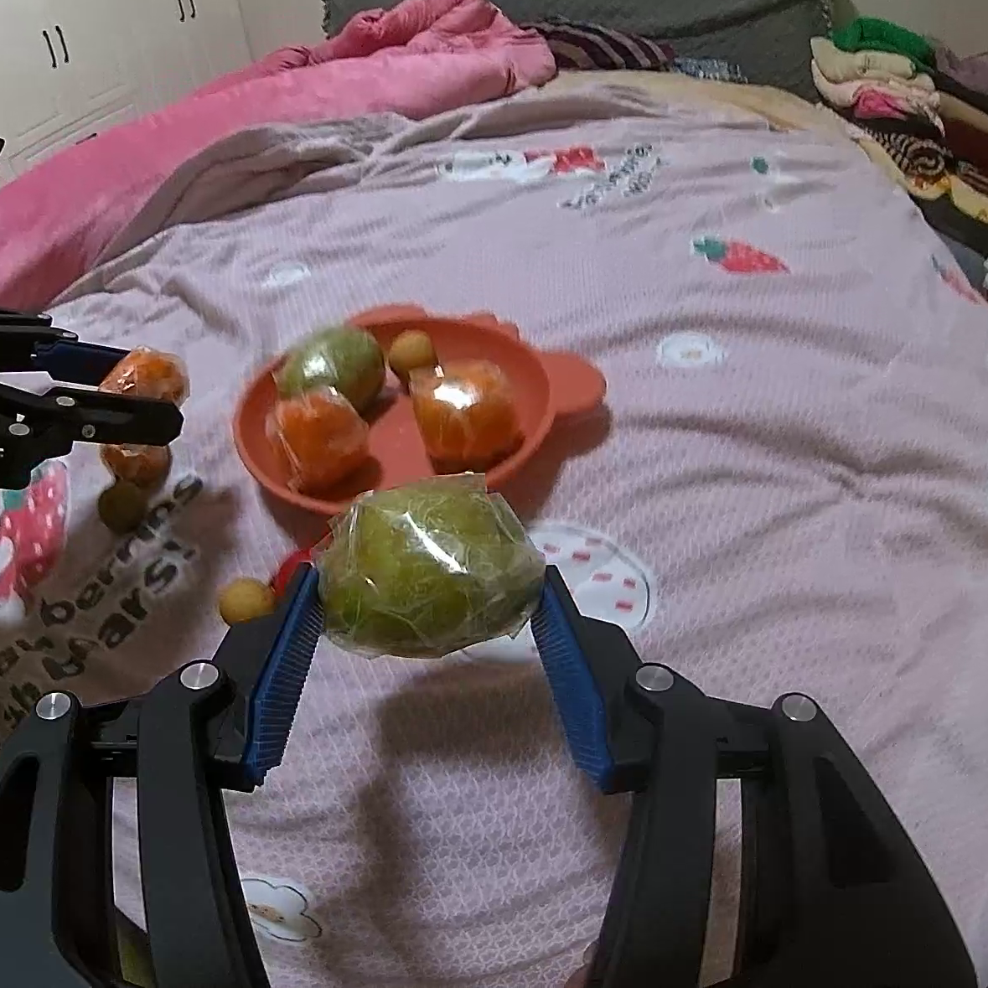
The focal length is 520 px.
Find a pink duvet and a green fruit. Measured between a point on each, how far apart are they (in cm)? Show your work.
Pink duvet: pixel (429, 55), depth: about 70.2 cm
Green fruit: pixel (340, 358), depth: about 23.5 cm
Offset in the image plane: about 64.7 cm
Depth offset = 70.2 - 23.5 = 46.7 cm
Straight-line distance = sqrt(offset in the image plane^2 + depth offset^2) = sqrt(64.7^2 + 46.7^2) = 79.8 cm
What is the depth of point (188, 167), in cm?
42.2
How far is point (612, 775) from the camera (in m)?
0.060
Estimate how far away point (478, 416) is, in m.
0.191
